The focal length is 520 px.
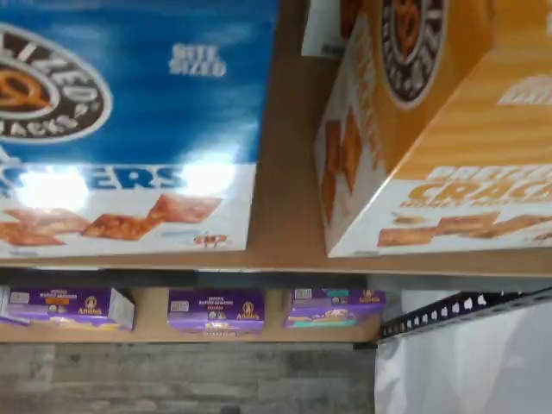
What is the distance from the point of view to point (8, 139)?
6.41 inches

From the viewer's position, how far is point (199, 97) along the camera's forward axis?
0.142 meters

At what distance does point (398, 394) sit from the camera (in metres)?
0.918

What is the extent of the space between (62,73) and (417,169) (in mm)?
115

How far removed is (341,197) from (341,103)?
4.7 centimetres

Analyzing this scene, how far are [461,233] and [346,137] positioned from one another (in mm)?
81

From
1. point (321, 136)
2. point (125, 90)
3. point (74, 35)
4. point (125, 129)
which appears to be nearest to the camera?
point (74, 35)

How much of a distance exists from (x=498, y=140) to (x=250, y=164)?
3.23 inches

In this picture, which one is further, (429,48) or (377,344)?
(377,344)

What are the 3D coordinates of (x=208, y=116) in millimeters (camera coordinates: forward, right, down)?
(153, -22, -29)

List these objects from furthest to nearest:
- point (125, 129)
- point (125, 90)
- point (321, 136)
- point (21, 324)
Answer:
1. point (21, 324)
2. point (321, 136)
3. point (125, 129)
4. point (125, 90)

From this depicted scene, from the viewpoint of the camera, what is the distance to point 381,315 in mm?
969

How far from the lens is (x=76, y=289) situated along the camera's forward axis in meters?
0.736

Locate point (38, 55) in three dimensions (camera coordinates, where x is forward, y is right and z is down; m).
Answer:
(0.125, -0.059, -0.038)

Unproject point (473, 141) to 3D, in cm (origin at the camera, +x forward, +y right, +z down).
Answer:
(16.0, 5.9, -2.3)

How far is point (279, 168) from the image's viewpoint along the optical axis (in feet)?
1.080

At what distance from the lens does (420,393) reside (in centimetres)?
92.7

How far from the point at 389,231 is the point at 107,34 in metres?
0.176

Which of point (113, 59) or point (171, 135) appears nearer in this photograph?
point (113, 59)

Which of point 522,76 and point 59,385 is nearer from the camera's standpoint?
point 522,76

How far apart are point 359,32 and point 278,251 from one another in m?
0.145

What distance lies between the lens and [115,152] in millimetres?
173

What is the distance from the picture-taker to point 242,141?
0.554ft
